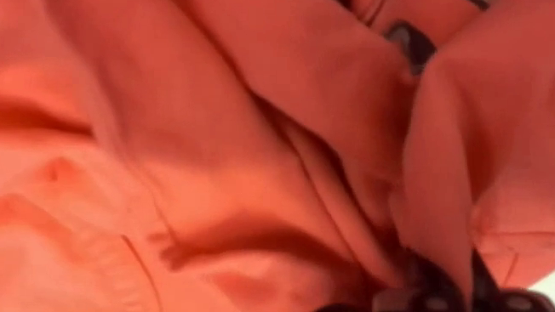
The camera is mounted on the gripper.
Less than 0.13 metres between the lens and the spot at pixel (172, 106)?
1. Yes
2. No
2.
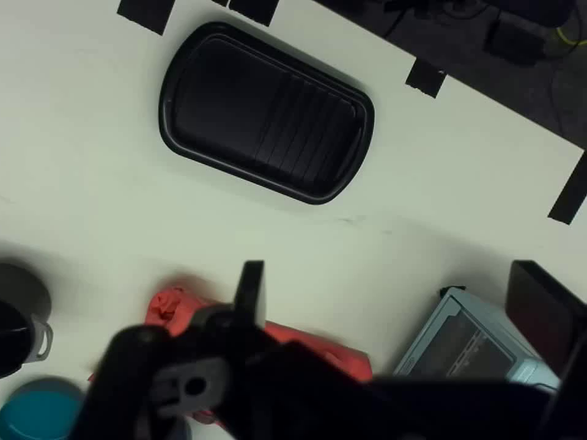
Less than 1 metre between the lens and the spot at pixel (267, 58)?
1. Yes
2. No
1.
